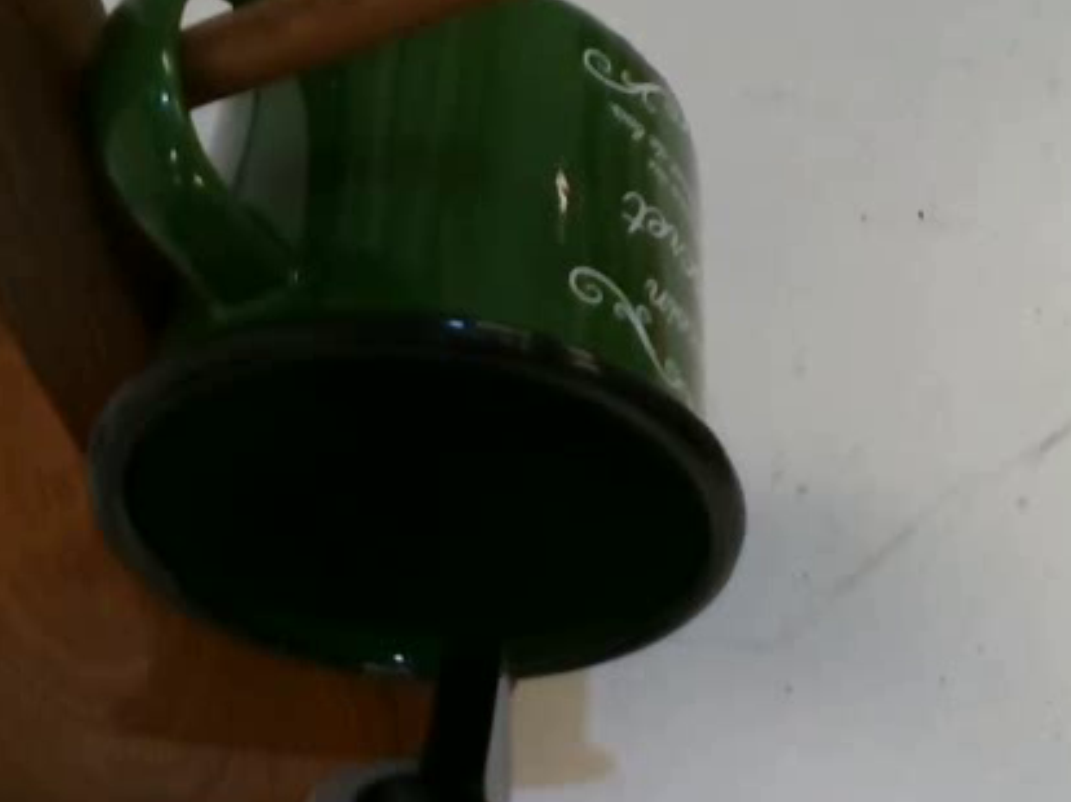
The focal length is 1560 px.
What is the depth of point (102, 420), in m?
0.20
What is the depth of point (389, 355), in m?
0.19
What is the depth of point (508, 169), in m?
0.21
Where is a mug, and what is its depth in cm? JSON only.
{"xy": [412, 435], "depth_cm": 25.1}
